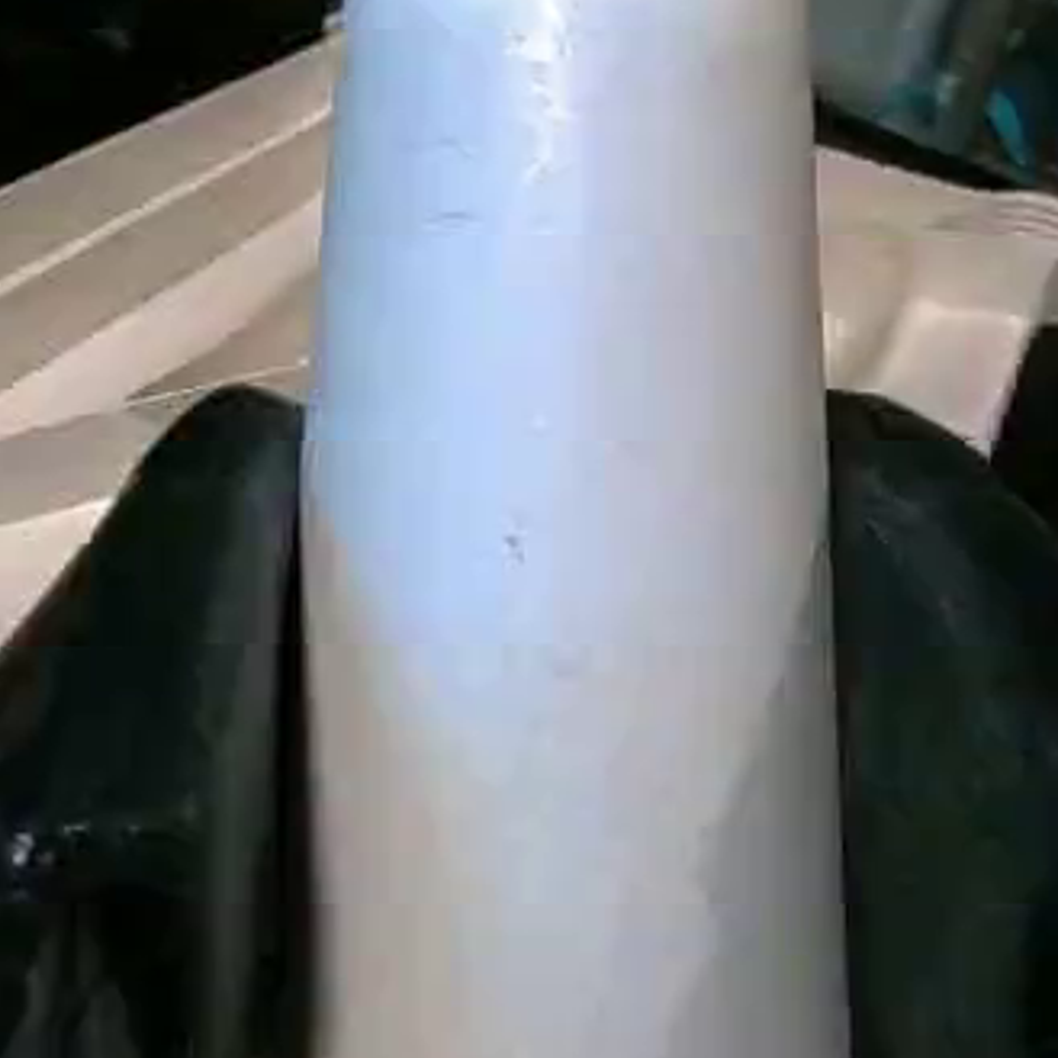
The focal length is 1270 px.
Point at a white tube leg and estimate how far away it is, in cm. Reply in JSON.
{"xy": [574, 709], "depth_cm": 7.7}
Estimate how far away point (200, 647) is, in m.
0.07
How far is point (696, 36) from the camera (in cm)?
9.0
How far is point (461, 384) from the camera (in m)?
0.09
